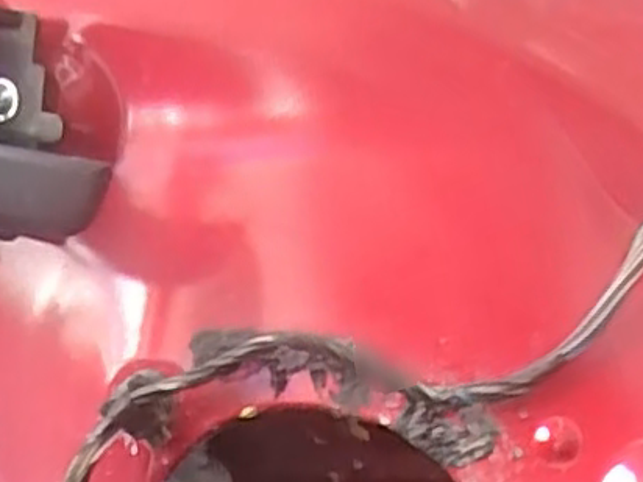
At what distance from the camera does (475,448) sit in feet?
0.806

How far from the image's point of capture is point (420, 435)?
249mm

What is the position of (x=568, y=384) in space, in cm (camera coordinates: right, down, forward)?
(6.1, 3.6, 24.2)

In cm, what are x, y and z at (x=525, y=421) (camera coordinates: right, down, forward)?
(5.1, 4.5, 24.4)

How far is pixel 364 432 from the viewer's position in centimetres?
36.4

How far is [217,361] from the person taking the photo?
0.860 feet

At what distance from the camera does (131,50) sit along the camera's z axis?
0.317 meters

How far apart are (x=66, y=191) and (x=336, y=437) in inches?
6.26

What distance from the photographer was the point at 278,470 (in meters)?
0.377

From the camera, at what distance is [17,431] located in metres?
0.320

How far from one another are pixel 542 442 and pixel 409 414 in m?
0.034

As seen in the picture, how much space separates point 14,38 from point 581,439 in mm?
200

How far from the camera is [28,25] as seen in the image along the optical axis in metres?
0.292

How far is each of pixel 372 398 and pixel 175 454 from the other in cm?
6.0

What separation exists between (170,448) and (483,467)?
8.7 centimetres

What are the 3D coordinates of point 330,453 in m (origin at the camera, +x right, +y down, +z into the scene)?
(0.003, 0.080, 0.367)

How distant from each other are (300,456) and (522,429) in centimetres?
14.5

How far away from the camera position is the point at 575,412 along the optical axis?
242mm
